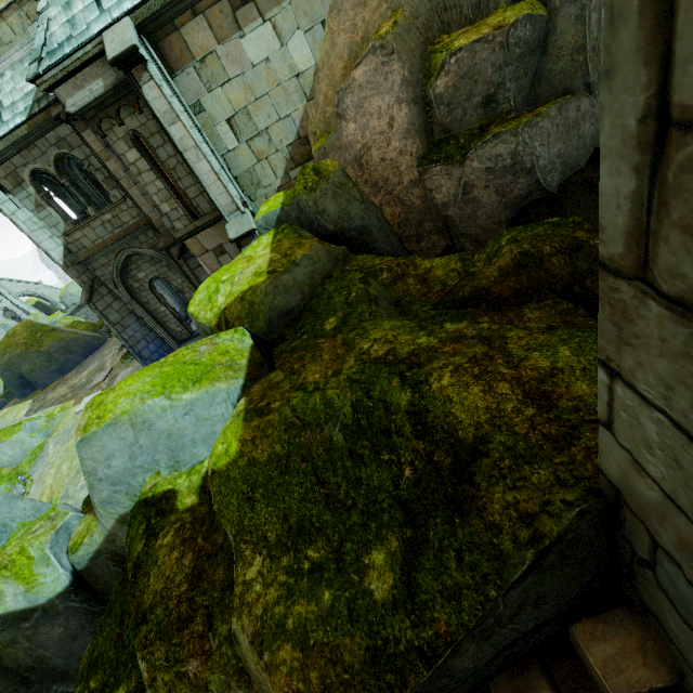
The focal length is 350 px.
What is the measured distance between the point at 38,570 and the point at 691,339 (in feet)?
18.5

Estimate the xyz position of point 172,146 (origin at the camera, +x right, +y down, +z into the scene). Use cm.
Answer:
(-464, -533, 925)

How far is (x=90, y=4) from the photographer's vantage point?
764 centimetres

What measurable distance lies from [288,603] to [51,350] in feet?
85.8

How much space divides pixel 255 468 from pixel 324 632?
118cm

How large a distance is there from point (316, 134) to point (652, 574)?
349 inches

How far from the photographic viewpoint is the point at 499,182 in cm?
619

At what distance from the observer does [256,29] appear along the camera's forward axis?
8117 millimetres

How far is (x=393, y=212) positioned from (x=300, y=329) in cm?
431

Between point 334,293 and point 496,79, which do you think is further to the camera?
point 496,79

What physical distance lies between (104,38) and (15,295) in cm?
4460

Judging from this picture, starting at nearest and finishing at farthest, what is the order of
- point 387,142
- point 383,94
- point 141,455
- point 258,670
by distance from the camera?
point 258,670 → point 141,455 → point 383,94 → point 387,142

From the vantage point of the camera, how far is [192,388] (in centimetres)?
371

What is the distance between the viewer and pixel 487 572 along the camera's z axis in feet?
5.71

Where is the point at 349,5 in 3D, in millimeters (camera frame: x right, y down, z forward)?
(51, -6415, 6527)

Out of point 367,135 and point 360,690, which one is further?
point 367,135

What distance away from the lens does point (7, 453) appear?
1503 centimetres

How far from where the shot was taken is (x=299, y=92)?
890 centimetres

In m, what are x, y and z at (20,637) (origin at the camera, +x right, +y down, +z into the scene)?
(-3.40, 3.03, 3.61)

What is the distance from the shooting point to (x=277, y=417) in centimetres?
289

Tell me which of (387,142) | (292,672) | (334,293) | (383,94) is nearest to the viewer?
(292,672)

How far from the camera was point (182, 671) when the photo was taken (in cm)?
236

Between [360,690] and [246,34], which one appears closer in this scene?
[360,690]
